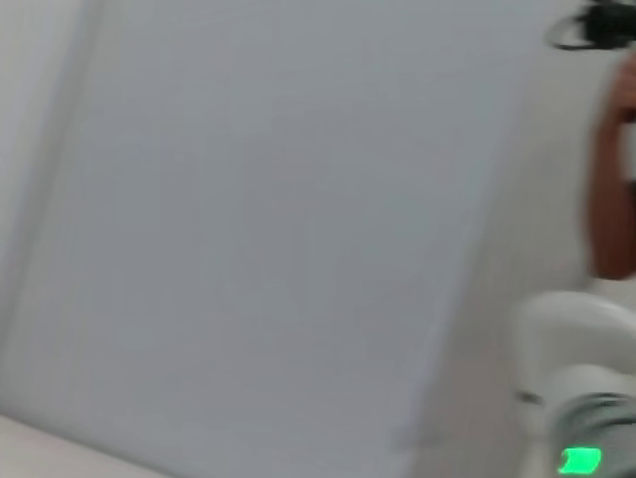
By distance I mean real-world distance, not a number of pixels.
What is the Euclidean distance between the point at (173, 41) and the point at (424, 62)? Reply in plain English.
~9.1 inches

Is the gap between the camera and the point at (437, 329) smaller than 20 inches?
no

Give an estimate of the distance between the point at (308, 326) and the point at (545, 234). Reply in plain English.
Just about 13.5 inches.

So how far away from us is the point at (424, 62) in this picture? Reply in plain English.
That's 30.4 inches.

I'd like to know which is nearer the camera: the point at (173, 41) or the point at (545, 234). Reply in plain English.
The closer one is the point at (173, 41).

